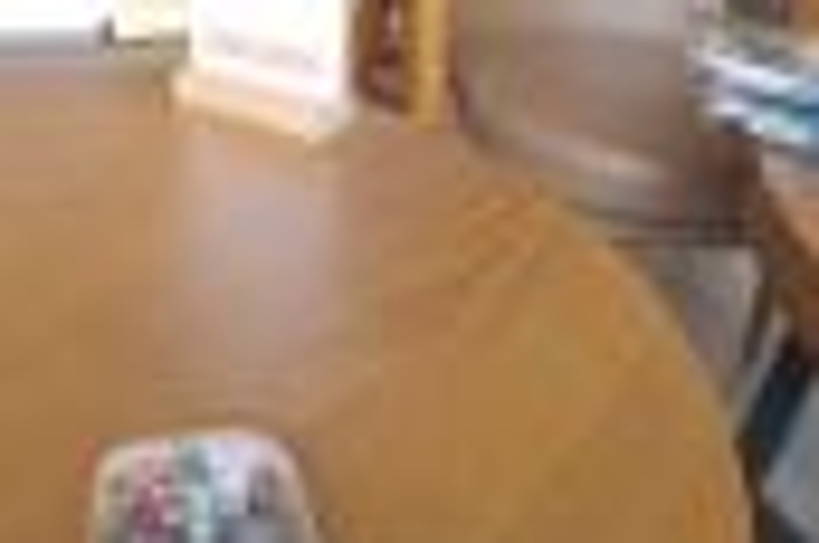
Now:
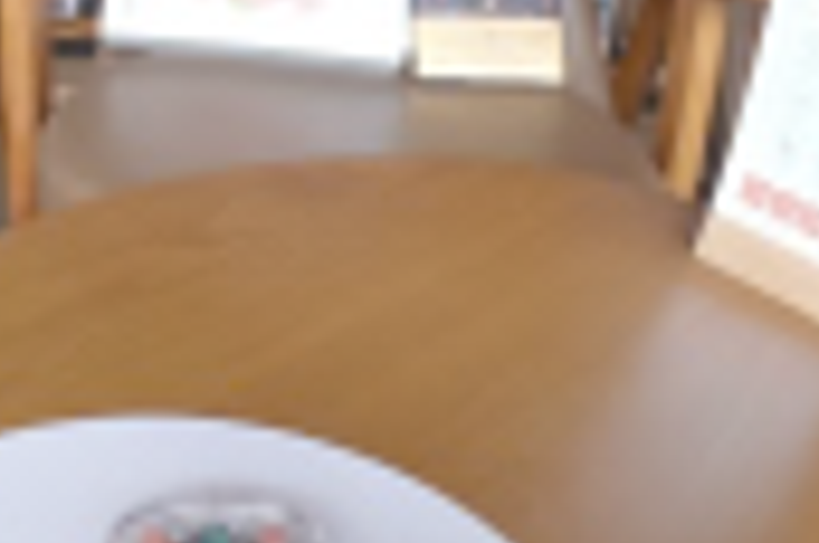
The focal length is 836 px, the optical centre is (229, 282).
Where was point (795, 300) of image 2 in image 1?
[255, 117]
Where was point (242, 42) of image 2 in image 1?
out of view
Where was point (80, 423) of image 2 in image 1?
out of view
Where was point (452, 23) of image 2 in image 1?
out of view
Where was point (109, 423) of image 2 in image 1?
out of view
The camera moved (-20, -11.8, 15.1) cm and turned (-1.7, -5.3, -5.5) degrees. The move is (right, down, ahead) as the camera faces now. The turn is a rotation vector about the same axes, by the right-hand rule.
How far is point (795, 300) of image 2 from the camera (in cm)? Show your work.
In image 1: (255, 117)
Lens distortion: too large to triangulate
Estimated depth ≈ 33.3 cm
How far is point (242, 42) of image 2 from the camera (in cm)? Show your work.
In image 1: out of view, so can't triangulate
Estimated depth ≈ 80.2 cm
